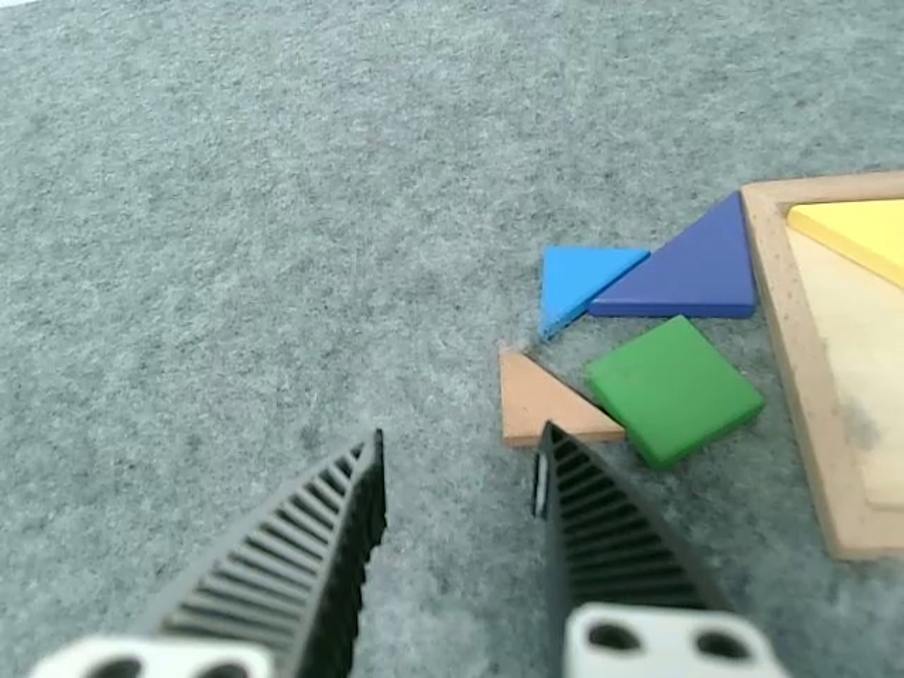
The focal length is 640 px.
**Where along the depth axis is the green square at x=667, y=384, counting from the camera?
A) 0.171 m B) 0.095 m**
A) 0.171 m

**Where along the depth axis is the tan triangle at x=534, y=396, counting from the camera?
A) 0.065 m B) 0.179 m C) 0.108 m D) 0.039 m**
B) 0.179 m

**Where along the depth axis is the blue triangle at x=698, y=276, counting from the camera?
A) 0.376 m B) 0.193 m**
B) 0.193 m

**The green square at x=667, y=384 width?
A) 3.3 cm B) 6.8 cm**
A) 3.3 cm

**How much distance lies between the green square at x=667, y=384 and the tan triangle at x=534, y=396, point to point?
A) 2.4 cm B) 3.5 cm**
B) 3.5 cm

